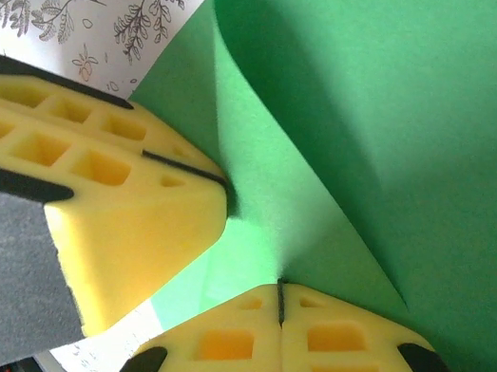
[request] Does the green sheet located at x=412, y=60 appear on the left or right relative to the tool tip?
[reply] The answer is right.
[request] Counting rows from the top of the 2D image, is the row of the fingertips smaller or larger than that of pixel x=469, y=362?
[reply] The row number is smaller for the fingertips.
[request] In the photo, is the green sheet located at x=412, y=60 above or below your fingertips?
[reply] In the photo, the green sheet located at x=412, y=60 is above the fingertips.
